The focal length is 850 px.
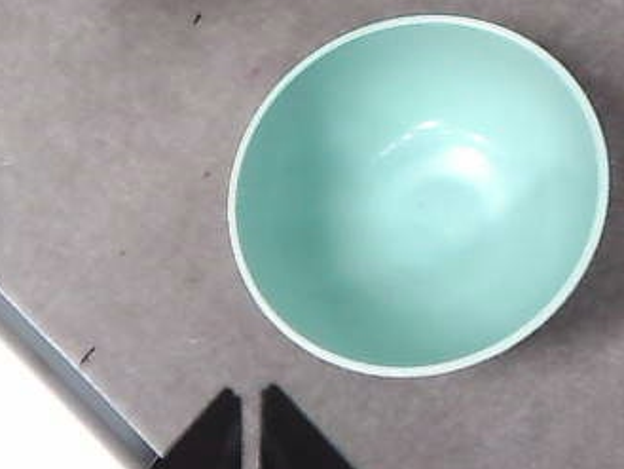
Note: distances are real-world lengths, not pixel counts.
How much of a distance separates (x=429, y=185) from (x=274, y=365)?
0.092 m

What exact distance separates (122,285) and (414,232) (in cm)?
12.7

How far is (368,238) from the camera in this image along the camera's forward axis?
329 millimetres

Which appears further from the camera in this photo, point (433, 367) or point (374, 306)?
point (374, 306)

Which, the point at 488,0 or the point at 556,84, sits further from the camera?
the point at 488,0

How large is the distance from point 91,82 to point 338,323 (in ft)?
0.600

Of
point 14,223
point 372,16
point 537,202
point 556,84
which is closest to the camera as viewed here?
point 556,84

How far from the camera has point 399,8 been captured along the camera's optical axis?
357mm

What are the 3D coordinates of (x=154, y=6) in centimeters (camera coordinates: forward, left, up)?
(39.7, 7.4, 10.8)

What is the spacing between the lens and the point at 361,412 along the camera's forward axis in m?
0.319

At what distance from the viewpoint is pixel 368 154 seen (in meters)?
0.330

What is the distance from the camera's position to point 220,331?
0.343 metres

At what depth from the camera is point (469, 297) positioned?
0.303 metres

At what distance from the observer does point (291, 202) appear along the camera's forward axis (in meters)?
0.318

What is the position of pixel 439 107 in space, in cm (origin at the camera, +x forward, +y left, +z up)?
(32.1, -4.7, 4.7)

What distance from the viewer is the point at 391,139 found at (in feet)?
1.082

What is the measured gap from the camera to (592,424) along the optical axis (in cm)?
29.2

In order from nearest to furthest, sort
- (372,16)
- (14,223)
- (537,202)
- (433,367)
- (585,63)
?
(433,367)
(537,202)
(585,63)
(372,16)
(14,223)

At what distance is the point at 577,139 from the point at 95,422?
21.6 cm

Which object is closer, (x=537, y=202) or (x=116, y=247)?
(x=537, y=202)

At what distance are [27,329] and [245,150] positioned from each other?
0.145 meters

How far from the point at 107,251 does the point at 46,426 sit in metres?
0.078

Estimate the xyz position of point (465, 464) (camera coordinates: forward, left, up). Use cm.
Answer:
(30.1, -5.2, -7.9)
